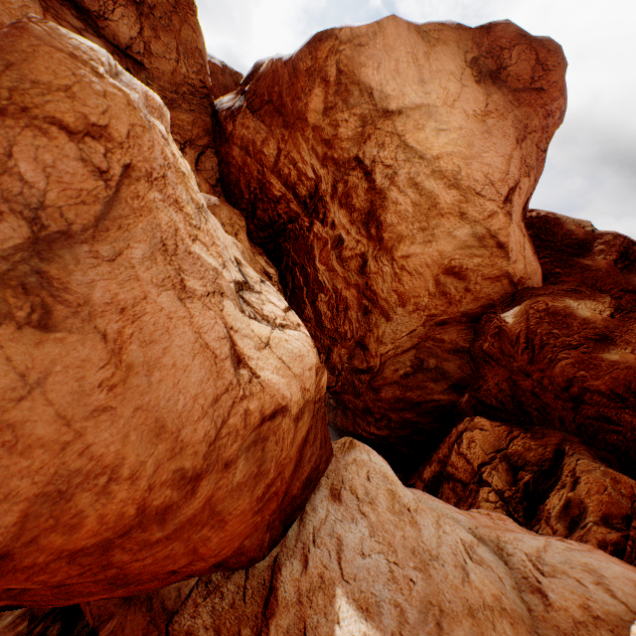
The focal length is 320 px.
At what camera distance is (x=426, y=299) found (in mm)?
15445

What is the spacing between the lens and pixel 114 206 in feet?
14.9

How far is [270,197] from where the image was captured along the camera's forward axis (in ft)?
63.0

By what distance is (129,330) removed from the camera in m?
4.29

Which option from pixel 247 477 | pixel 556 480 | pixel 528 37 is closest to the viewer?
pixel 247 477

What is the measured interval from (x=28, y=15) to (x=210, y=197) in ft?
38.8

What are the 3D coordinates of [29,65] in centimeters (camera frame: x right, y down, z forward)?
(-359, -315, 396)

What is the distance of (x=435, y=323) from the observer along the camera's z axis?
15781 millimetres

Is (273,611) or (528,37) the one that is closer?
(273,611)

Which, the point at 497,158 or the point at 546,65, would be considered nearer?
the point at 497,158

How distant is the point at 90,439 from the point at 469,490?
456 inches

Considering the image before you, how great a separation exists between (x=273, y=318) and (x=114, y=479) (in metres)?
4.50

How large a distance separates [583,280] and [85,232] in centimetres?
3274

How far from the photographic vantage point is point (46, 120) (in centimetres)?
391

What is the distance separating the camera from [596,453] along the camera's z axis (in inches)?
481

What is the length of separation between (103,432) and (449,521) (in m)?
6.83

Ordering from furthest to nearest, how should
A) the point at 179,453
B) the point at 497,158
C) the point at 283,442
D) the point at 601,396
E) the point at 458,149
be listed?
the point at 497,158, the point at 458,149, the point at 601,396, the point at 283,442, the point at 179,453

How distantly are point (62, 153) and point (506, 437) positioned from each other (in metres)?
15.5

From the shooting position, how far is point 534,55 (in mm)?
17016

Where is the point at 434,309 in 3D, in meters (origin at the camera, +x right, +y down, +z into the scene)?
(5.72, -0.41, 15.58)

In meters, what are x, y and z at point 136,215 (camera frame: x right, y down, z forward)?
(-2.73, -1.55, 4.78)

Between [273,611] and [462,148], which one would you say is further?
[462,148]

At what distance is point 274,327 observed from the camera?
24.4 feet
